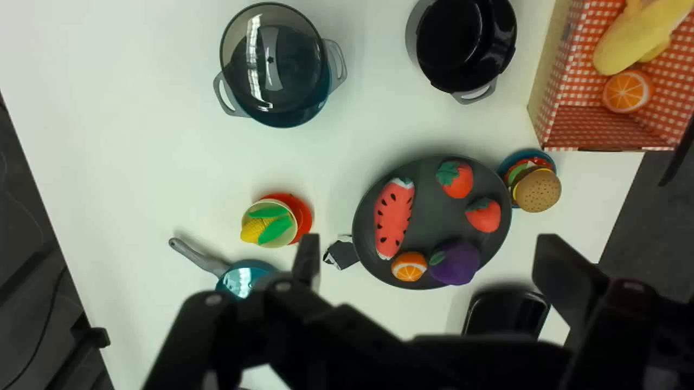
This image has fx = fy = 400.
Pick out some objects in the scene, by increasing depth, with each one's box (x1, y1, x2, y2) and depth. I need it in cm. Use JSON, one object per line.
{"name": "blue pot with lid", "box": [214, 3, 348, 128], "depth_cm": 42.0}
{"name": "yellow toy banana", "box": [593, 0, 694, 75], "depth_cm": 46.4}
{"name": "black pot", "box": [406, 0, 517, 104], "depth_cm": 51.4}
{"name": "toy orange half", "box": [602, 70, 654, 113], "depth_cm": 52.0}
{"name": "red checkered box", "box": [528, 0, 694, 151], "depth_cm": 55.1}
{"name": "toy watermelon slice", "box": [374, 178, 415, 261], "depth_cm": 56.7}
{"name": "yellow toy corn", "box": [241, 217, 279, 244], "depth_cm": 56.9}
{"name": "purple toy eggplant", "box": [429, 242, 480, 285], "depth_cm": 60.5}
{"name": "toy orange half", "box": [261, 193, 312, 245], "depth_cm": 60.7}
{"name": "toy orange half", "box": [391, 252, 427, 282], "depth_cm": 62.4}
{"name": "black round plate", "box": [352, 155, 511, 290], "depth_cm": 63.2}

